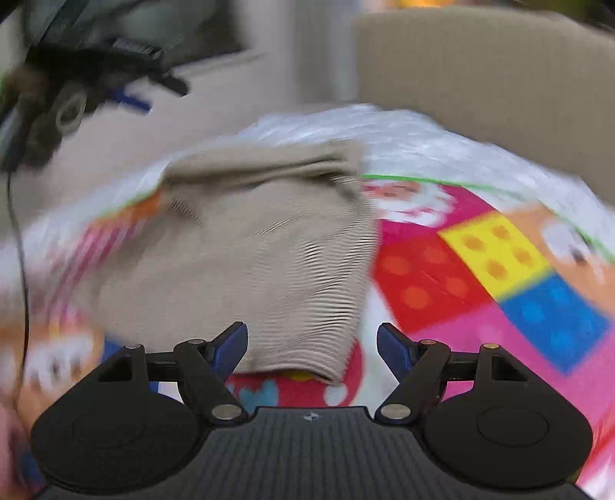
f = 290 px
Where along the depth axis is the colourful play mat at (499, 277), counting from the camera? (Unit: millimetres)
209 millimetres
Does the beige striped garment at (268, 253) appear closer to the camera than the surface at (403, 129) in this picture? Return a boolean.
true
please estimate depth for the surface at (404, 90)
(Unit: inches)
24.7 inches
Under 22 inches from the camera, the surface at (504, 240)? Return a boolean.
true
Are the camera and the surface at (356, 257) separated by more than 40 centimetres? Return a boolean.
false
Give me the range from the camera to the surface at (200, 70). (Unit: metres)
1.148 metres
